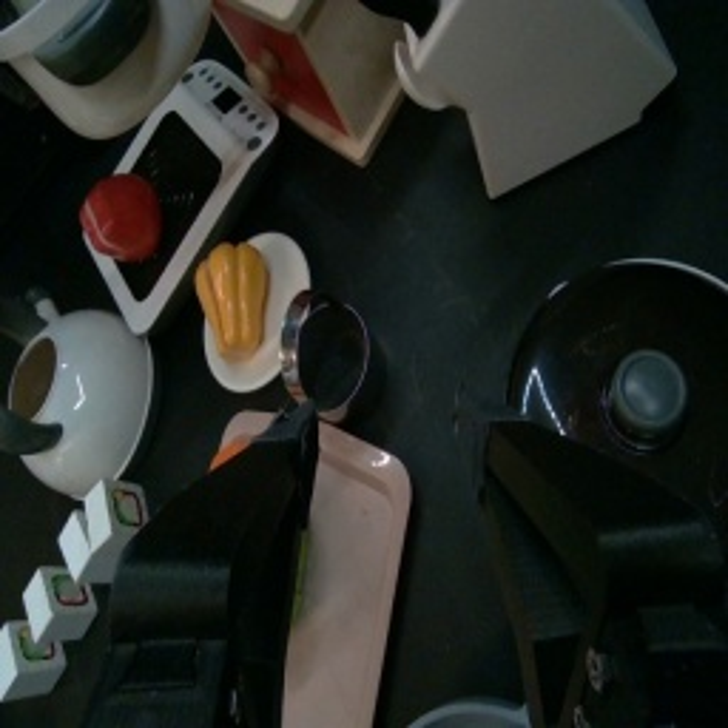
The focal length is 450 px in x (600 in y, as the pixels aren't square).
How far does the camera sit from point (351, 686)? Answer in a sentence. From the lens, point (351, 686) is about 259mm away.
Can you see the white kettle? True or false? true
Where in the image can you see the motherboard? No motherboard in view, so I can't say.
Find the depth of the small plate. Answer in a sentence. In camera coordinates, the small plate has a depth of 345mm.
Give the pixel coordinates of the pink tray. (348, 555)
